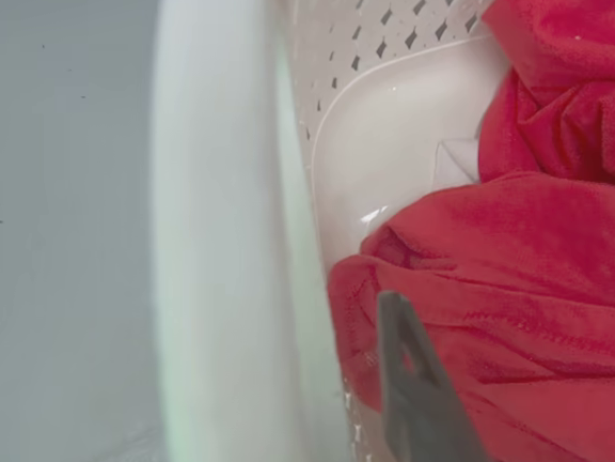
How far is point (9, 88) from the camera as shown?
0.729 feet

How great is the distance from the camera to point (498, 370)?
167mm

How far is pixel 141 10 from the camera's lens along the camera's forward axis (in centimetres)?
22.6

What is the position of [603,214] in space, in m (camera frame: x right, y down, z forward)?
(0.093, -0.006, 0.157)

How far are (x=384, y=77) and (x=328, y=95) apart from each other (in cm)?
2.6

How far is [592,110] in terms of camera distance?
172 millimetres

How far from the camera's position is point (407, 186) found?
0.213 meters

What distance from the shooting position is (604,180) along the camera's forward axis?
6.85 inches

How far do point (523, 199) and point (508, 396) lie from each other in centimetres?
6.6

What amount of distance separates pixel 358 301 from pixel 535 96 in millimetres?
101

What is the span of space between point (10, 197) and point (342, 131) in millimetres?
134

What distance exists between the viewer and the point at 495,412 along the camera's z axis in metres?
0.163

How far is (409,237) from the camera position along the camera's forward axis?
188 millimetres

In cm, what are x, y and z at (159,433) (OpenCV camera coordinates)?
(-6.0, 8.3, 21.3)

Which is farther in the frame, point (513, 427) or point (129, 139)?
point (129, 139)

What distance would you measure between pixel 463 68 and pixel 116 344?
179 millimetres

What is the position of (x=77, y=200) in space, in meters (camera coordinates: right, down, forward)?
(-0.091, -0.012, 0.219)

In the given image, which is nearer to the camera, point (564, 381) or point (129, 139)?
point (564, 381)

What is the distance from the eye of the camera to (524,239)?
0.558ft

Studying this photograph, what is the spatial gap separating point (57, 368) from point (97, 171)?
8.0 cm
